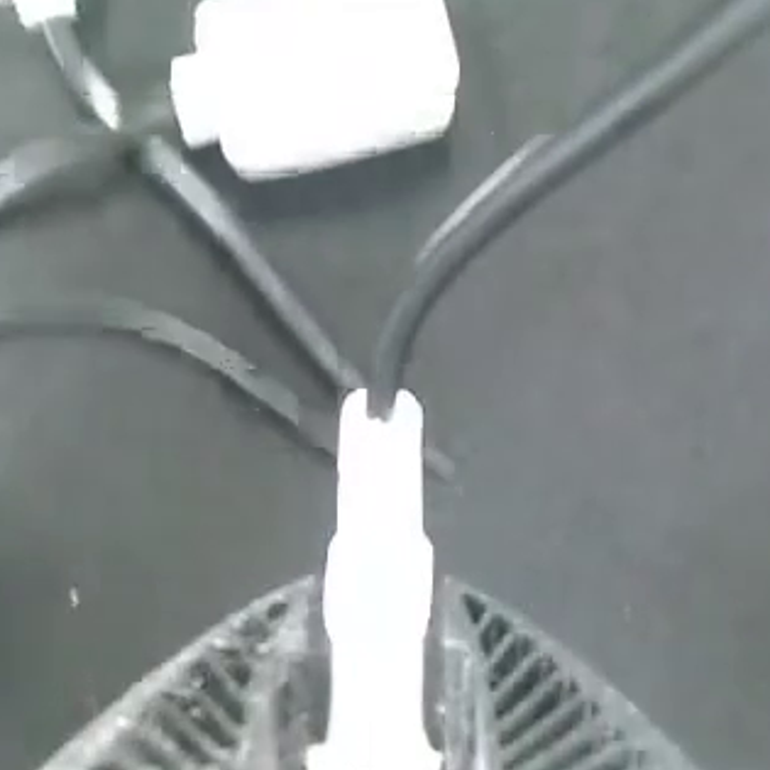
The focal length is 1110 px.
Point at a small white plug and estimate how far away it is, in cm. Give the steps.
Pixel: (375, 754)
Edges: (323, 617), (429, 617)
Apparent size = 429 - 323 = 106 px
Actual size ≈ 1.2 cm
Depth = focal length · actual size / apparent size = 1110 · 1.2 / 106 = 12.6 cm
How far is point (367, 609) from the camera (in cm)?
12.7
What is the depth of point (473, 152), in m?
0.24
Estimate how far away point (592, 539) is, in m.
0.25
